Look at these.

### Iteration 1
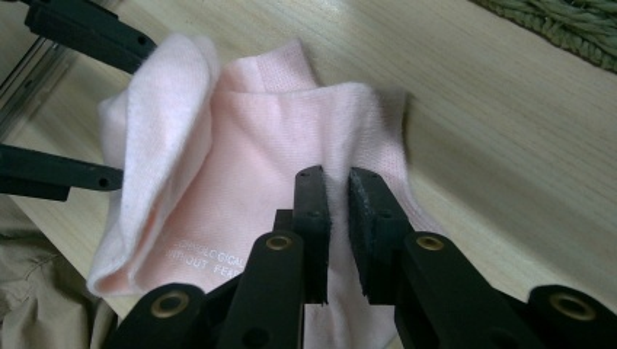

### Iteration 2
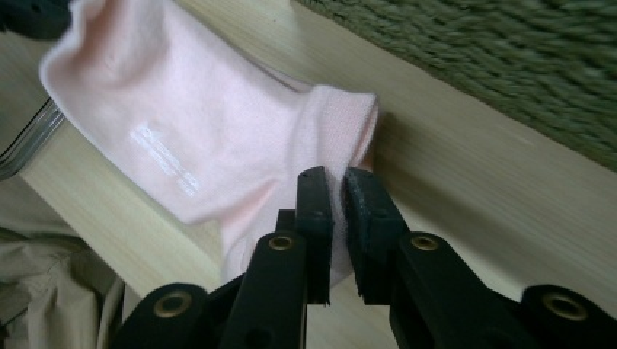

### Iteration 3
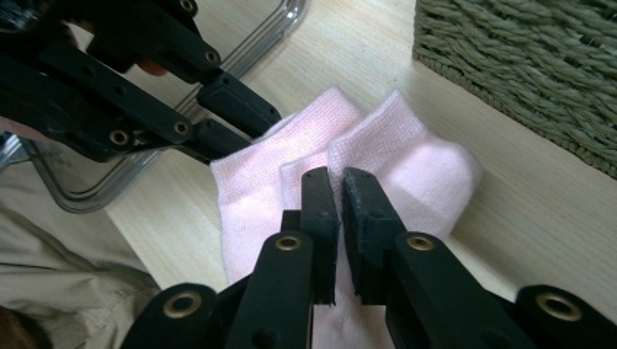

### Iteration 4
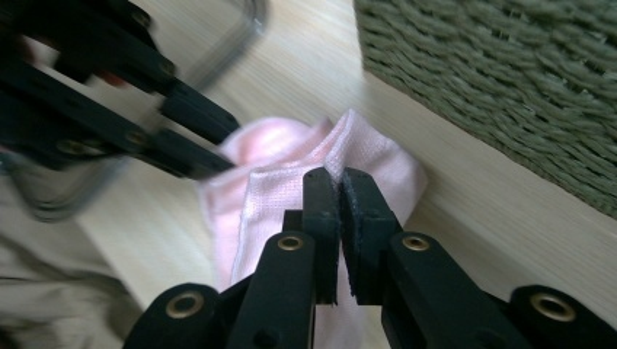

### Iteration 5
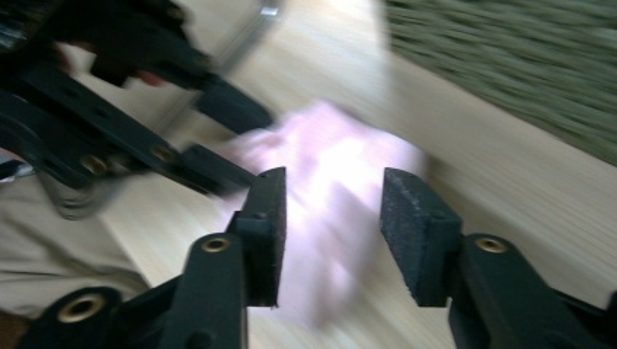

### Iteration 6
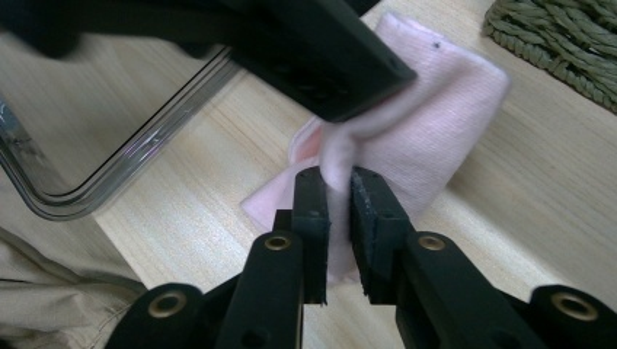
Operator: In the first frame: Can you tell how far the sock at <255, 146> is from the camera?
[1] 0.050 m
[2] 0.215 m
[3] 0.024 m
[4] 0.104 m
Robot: 4
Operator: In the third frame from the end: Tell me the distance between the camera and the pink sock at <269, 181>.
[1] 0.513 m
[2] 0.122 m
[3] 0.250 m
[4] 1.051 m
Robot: 2
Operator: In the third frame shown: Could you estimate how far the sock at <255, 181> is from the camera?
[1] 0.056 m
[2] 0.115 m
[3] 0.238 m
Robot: 2
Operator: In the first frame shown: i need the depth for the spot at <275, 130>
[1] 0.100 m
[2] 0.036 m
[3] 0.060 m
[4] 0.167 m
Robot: 1
